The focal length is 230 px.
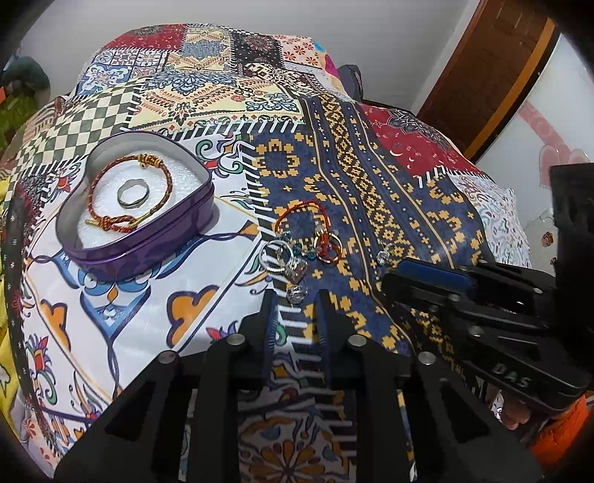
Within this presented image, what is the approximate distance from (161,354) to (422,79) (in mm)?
2311

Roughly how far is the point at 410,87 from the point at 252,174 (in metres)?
2.14

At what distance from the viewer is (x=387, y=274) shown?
0.438ft

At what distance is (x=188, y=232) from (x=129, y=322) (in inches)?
2.44

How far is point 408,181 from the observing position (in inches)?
7.70

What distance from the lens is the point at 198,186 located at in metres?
0.12

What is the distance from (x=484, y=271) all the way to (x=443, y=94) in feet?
6.72

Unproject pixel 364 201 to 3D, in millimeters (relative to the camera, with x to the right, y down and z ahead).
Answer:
(57, -33, 188)

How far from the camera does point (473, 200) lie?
162 millimetres

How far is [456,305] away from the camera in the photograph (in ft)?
0.28

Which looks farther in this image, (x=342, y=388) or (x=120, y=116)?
(x=120, y=116)

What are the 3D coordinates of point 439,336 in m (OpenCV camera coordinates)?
(0.101, 0.070, 0.130)

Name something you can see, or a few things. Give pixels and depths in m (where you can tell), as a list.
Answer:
- wooden door (494, 74)
- purple heart-shaped tin (149, 237): 0.096 m
- red-gold braided bracelet (111, 219)
- silver ring (133, 193)

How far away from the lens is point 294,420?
82mm

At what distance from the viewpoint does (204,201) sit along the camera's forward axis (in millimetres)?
119

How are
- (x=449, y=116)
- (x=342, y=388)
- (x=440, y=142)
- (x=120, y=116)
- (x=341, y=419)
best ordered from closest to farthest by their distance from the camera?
(x=342, y=388) → (x=341, y=419) → (x=120, y=116) → (x=440, y=142) → (x=449, y=116)

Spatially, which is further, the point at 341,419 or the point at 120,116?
the point at 120,116

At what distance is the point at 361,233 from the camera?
16.9 cm
